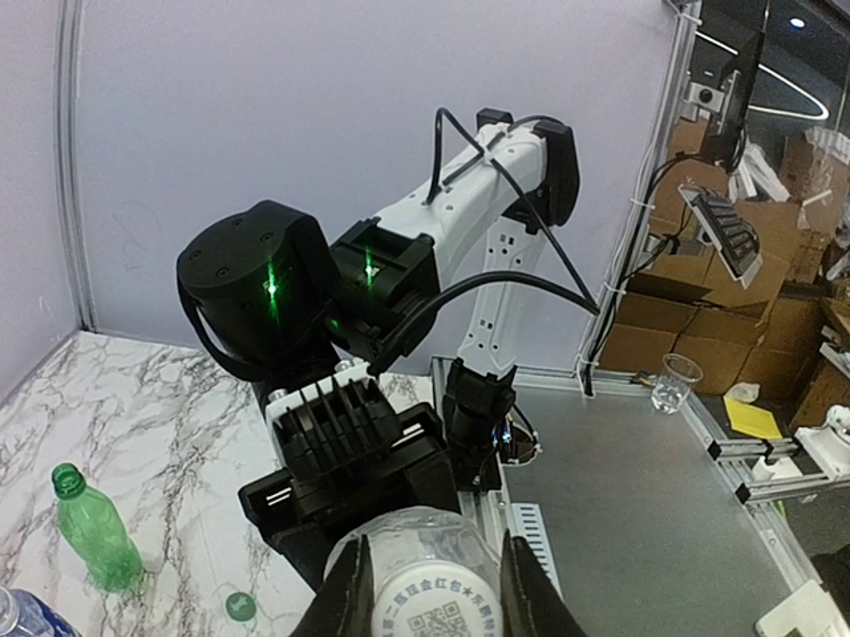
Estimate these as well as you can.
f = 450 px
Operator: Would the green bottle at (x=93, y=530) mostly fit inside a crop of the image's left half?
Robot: yes
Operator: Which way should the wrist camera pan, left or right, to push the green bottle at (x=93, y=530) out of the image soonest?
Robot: right
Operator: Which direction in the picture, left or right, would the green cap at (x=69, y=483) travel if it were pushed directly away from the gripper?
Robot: left
